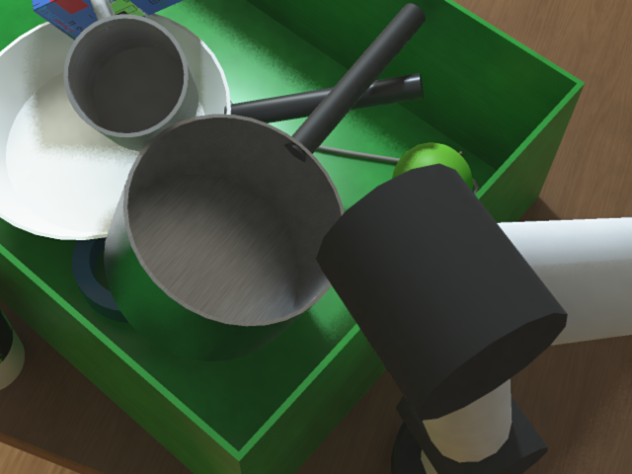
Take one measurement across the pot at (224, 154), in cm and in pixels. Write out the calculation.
Real span: about 14.4 cm
Edge pixels: (161, 132), (339, 195)
Apparent span = sqrt((339 - 161)^2 + (195 - 132)^2) = 189 px
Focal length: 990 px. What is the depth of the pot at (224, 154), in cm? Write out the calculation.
Distance = focal length * real span / apparent span = 990 * 14.4 / 189 = 75.4 cm
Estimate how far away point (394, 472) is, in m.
0.772
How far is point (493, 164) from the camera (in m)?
0.931
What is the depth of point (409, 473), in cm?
75.8
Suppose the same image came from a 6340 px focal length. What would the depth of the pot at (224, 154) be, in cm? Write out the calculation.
Distance = focal length * real span / apparent span = 6340 * 14.4 / 189 = 483.0 cm
